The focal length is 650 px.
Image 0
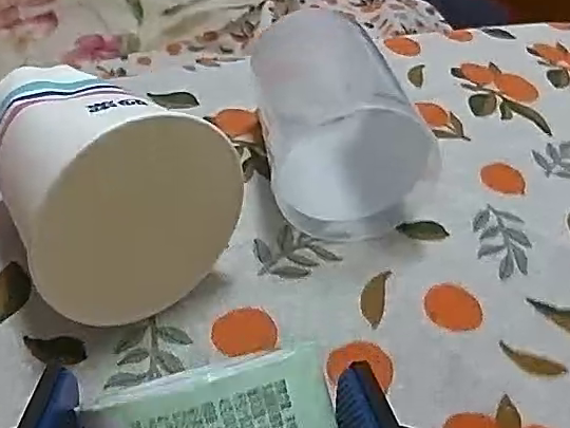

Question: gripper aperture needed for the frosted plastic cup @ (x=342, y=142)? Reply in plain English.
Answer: About 53 mm, judging by the image.

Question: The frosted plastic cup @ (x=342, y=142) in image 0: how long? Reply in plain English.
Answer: 92 mm end to end.

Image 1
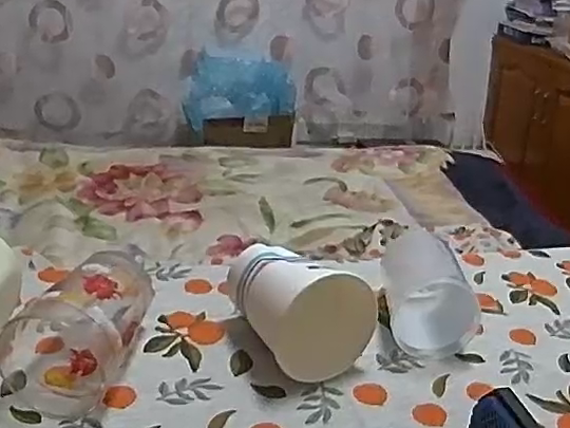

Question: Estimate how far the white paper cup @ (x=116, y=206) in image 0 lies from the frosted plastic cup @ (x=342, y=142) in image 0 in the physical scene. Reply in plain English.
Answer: Looks like 86 mm.

